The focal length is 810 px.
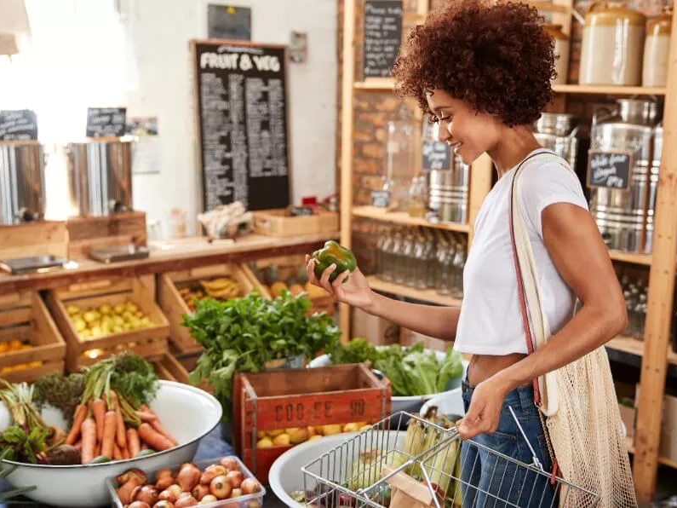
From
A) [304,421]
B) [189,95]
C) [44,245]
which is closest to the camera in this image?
[304,421]

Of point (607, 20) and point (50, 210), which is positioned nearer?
point (607, 20)

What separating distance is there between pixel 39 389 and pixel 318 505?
3.97 ft

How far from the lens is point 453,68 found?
1.52 m

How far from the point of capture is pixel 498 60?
1497 mm

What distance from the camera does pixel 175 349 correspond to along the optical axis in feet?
14.4

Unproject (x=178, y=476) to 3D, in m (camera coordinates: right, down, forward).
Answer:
(-0.38, 0.52, 1.93)

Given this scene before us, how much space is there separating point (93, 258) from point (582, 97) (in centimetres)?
259

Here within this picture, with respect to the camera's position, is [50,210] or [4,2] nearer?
[4,2]

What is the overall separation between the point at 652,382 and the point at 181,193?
2831mm

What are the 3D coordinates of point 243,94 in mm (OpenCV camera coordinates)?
(-577, -968, 4952)

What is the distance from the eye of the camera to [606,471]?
1.58m

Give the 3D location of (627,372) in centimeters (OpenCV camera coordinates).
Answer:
(147, 61, 410)

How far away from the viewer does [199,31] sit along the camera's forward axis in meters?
4.76

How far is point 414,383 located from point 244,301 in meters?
0.61

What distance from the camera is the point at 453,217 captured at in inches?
164

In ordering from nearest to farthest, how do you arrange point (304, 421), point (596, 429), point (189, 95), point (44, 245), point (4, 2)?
point (596, 429) < point (304, 421) < point (4, 2) < point (44, 245) < point (189, 95)

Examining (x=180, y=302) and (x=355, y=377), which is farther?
(x=180, y=302)

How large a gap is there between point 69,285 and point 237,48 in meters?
1.79

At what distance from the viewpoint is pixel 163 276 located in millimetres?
4343

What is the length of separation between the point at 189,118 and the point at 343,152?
98 cm

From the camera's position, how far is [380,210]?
14.8ft

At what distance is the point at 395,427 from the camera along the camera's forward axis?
91.0 inches
